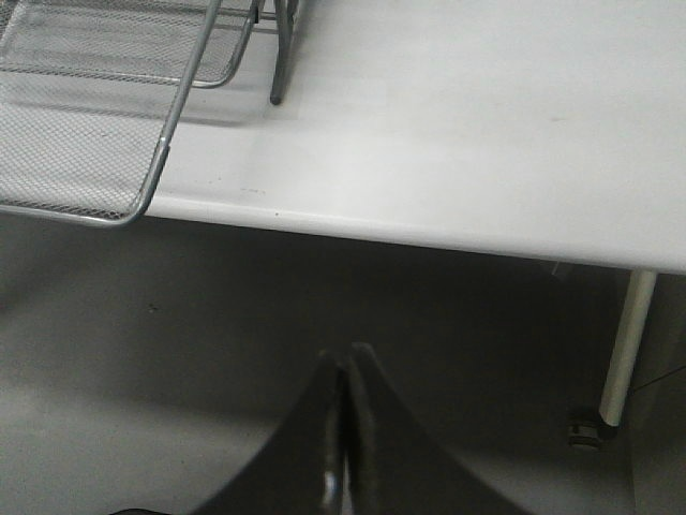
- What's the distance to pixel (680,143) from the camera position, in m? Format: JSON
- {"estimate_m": 0.436}
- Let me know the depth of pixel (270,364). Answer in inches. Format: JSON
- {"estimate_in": 43.3}
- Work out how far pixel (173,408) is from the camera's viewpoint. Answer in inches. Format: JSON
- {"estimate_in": 42.3}
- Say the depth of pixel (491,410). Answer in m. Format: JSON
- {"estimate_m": 1.020}
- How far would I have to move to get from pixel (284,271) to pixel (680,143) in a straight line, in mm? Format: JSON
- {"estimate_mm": 861}
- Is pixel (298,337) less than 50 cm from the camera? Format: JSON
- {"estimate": false}
